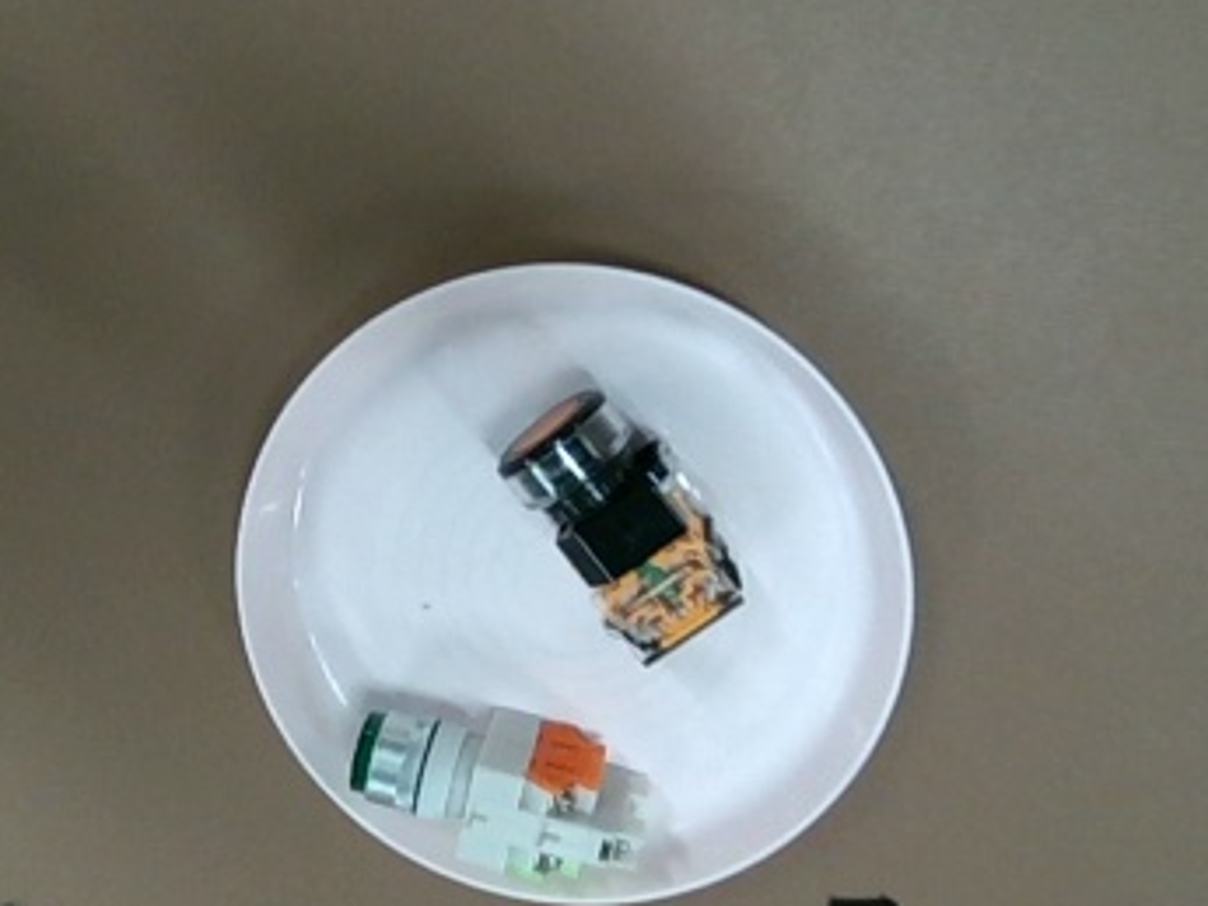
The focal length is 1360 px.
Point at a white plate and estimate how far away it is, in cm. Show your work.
Position in the image: (404, 582)
Edges: (239, 584), (908, 584)
Size in the image = 908 − 239 = 669 px
Actual size ≈ 18.3 cm
Distance from the camera = focal length × actual size / size in the image = 1360 × 18.3 / 669 = 37.2 cm
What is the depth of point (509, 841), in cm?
37.0
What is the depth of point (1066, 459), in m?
0.358
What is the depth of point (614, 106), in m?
0.353
